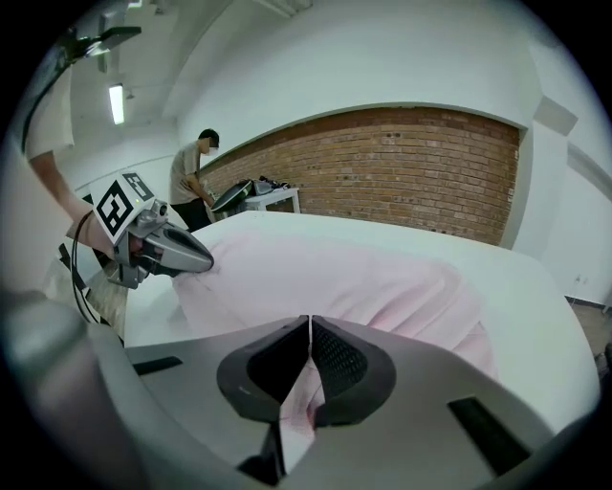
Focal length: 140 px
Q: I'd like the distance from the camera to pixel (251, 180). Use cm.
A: around 123.5 cm
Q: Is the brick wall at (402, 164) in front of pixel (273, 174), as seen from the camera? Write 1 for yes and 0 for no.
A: 1
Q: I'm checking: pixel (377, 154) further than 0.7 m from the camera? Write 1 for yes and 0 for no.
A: 1
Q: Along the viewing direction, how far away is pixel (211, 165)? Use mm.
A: around 2331 mm
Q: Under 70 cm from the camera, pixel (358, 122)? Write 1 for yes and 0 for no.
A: 0
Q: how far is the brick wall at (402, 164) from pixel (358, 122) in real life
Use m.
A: around 0.512 m
